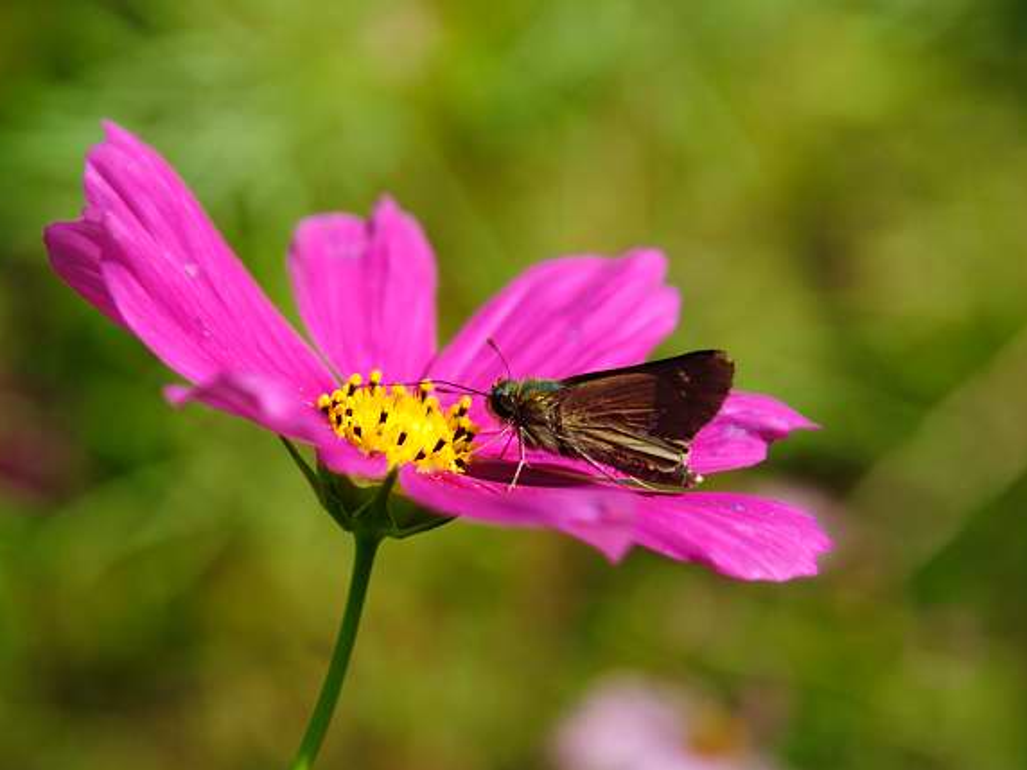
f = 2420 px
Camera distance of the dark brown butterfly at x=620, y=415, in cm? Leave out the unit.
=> 19.7
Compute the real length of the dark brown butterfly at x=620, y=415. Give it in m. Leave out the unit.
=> 0.018
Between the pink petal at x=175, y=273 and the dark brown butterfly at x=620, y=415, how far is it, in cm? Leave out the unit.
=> 3.9
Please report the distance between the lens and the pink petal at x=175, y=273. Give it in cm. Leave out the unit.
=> 18.3
